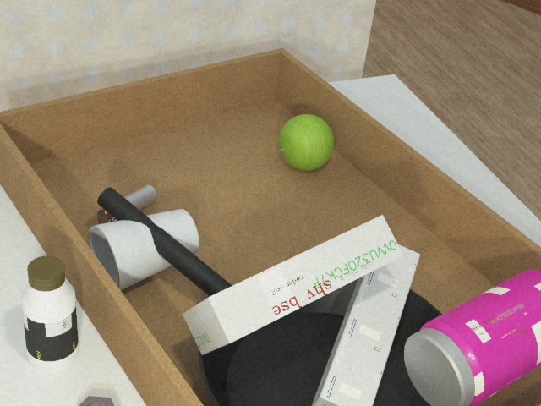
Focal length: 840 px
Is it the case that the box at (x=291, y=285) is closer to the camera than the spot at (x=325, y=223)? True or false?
true
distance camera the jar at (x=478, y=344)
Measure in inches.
25.8 inches
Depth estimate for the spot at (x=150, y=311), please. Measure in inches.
31.8 inches
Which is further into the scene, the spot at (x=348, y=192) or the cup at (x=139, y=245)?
the spot at (x=348, y=192)
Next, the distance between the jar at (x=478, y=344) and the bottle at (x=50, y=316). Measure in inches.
13.8 inches
